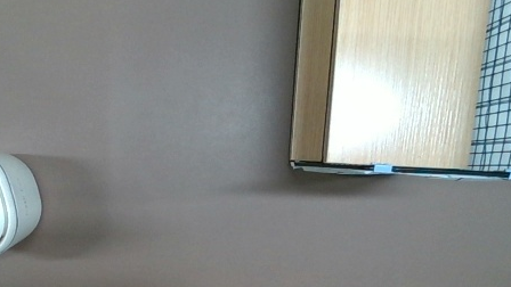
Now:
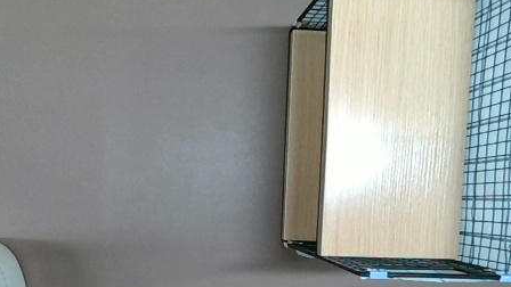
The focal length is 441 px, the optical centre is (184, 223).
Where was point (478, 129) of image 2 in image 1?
[497, 30]
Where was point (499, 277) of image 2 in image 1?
[508, 174]
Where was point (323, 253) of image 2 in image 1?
[327, 162]
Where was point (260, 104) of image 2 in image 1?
[271, 18]
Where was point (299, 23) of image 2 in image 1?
out of view
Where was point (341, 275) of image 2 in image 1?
[349, 197]
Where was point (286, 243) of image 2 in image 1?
[294, 162]
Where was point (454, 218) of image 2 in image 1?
[466, 126]
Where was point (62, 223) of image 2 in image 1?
[70, 140]
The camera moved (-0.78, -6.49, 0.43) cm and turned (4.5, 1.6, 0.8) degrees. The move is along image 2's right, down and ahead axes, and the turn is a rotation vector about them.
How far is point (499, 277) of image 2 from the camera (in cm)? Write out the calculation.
In image 1: (508, 174)
Lens distortion: small
With the camera's turn undone = (508, 174) rotated by (-4.5, -1.6, -0.8) degrees = (487, 205)
Disparity in y = 205 - 277 = -72 px
Pixels from centre = 205 - 223 = -18 px
Depth = (focal length · move down - pixels from centre · move ahead) / disparity = (441 · (-6.49) - (-18) · 0.43) / (-72) = (-2862.09 - (-7.74)) / (-72) = -2854.35 / (-72) = 39.6 cm
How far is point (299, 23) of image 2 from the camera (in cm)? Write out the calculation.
In image 1: out of view, so can't triangulate
Depth ≈ 58.2 cm
